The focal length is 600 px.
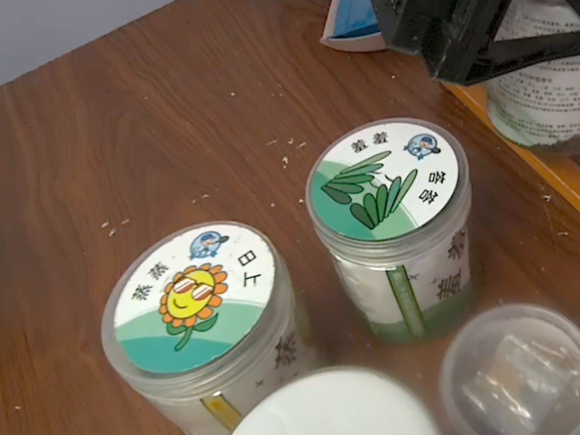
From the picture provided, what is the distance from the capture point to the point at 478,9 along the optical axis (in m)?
0.242

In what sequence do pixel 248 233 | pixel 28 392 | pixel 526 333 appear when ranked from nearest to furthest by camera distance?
pixel 526 333
pixel 248 233
pixel 28 392

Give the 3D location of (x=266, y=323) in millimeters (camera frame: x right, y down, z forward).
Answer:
(-7, 45, 281)

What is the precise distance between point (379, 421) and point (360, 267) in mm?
96

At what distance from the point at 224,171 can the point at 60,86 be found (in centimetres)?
23.1

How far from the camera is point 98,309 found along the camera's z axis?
16.95 inches

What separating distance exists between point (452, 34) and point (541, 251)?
16.2 cm

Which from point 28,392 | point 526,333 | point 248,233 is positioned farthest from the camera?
point 28,392

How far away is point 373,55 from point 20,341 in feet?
1.101

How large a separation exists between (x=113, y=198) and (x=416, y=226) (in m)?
0.290

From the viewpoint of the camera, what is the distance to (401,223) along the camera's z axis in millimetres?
287

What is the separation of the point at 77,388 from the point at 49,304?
0.074 meters

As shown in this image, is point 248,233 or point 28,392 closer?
point 248,233

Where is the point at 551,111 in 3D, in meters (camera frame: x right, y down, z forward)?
(0.149, -0.056, 0.317)

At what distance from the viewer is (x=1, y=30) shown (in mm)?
678

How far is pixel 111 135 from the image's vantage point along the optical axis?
0.552m

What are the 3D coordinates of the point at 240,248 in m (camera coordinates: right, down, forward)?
(-0.021, 0.014, 0.306)

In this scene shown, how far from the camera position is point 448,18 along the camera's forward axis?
0.827 feet

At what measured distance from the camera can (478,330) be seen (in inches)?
10.41

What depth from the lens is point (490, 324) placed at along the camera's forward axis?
26.5 cm

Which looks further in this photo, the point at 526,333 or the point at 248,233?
the point at 248,233

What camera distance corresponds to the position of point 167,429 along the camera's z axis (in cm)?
35.7
